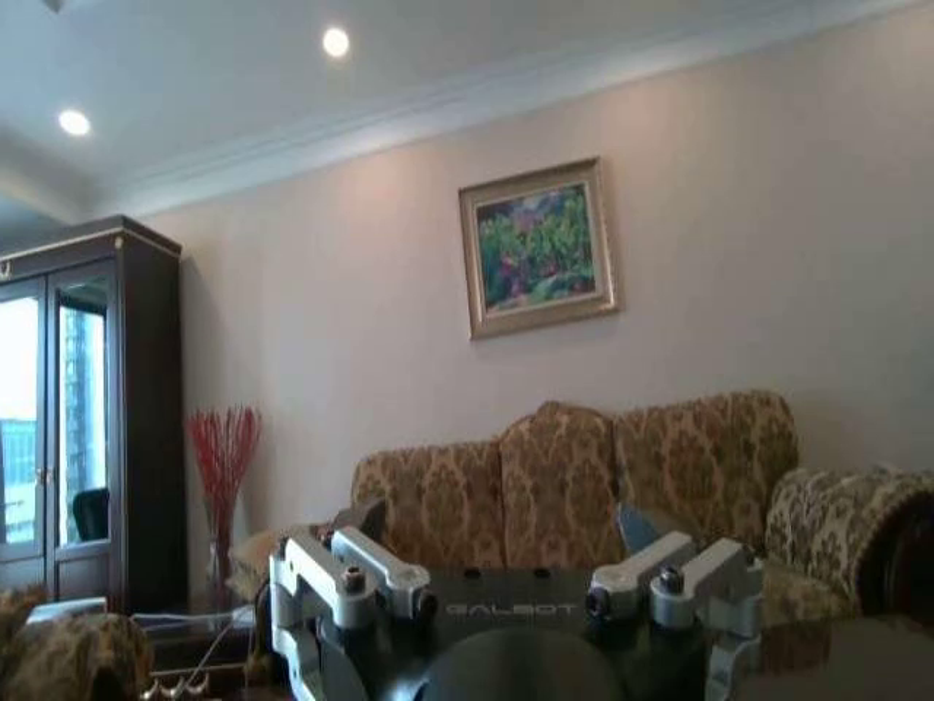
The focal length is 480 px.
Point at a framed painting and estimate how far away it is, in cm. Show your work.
Location: (536, 237)
Edges: (464, 259), (608, 237)
Span in the image = sqrt((608 - 464)^2 + (259 - 237)^2) = 146 px
True span ≈ 78.6 cm
Depth = focal length * true span / span in the image = 480 * 78.6 / 146 = 258.4 cm
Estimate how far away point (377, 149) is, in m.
2.858
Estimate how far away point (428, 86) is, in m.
2.766
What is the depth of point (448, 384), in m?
2.615
